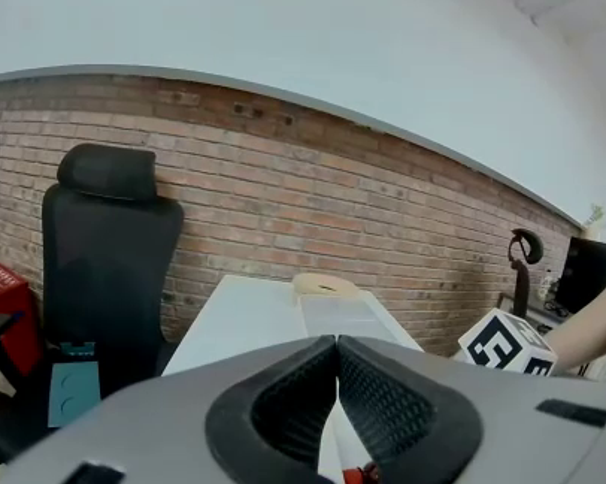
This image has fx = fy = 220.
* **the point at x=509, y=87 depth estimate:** 28.9 in
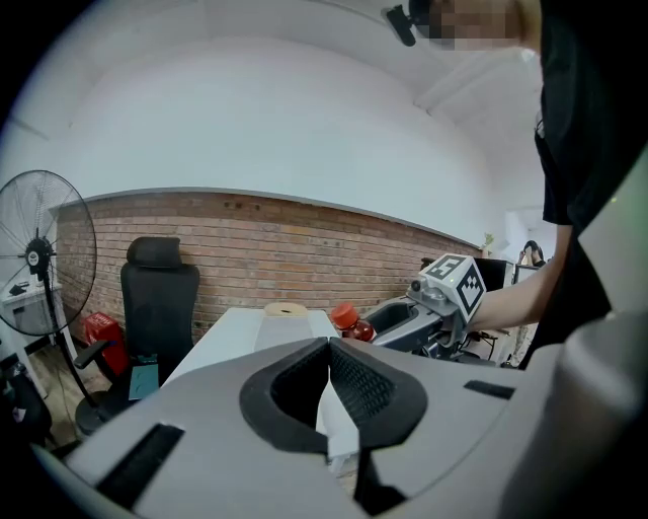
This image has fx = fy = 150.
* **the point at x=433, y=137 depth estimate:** 41.9 in
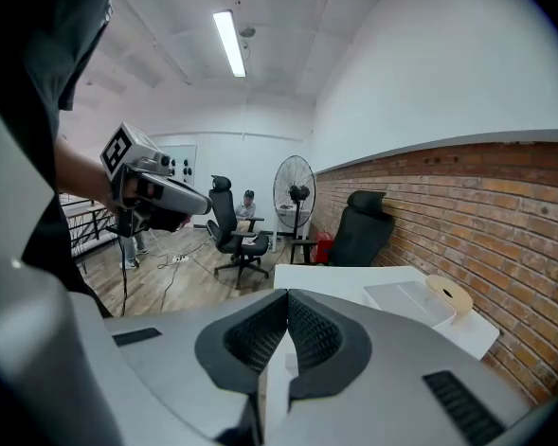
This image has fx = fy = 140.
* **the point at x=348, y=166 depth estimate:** 59.9 in
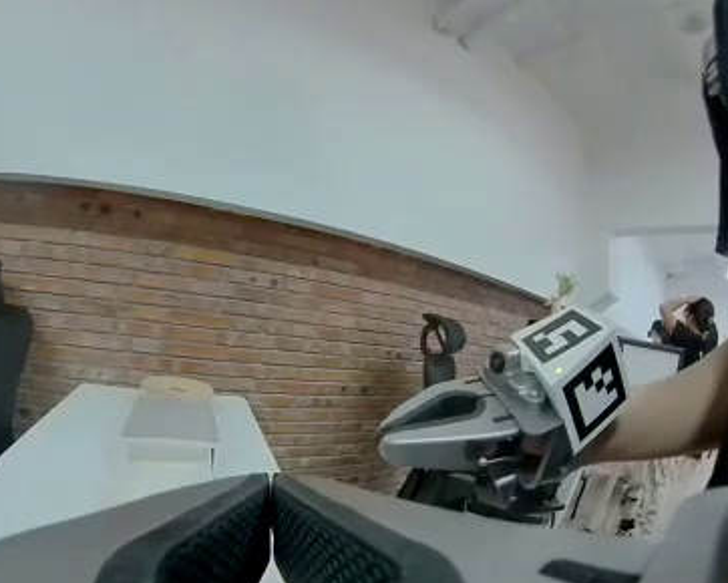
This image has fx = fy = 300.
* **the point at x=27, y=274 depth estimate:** 23.7 in
